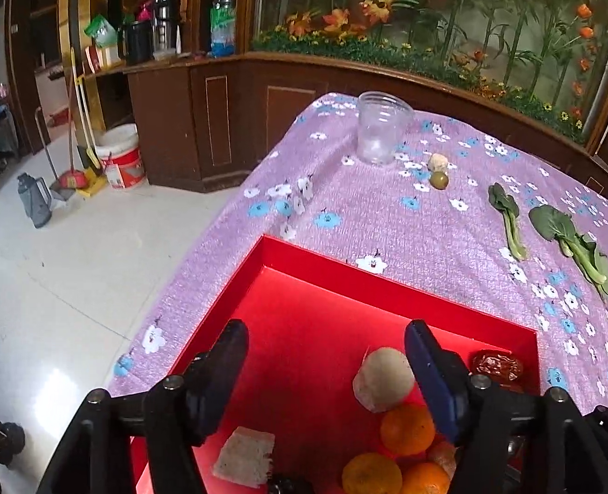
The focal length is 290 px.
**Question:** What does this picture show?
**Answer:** It shows black gripper fingers over a red tray of orange fruits and other items on a cloth-covered table, with leafy greens and a clear cup nearby.

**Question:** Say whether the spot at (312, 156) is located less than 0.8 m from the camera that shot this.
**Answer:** Yes.

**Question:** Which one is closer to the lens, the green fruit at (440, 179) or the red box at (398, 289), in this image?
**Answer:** The nearer one is the red box.

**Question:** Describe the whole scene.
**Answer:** A red open tray holding orange fruits and other items sits on a table with a purple floral cloth, with black gripper fingers reaching in from the bottom edge. A clear plastic cup, a small round green item and some leafy green vegetables lie on the cloth beyond the tray. In the background are dark wooden cabinets, a pale shiny floor with a bucket and cleaning tools, and a display of plants and orange flowers.

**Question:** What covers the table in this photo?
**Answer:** The table is covered with a purple cloth patterned with white and blue flowers.

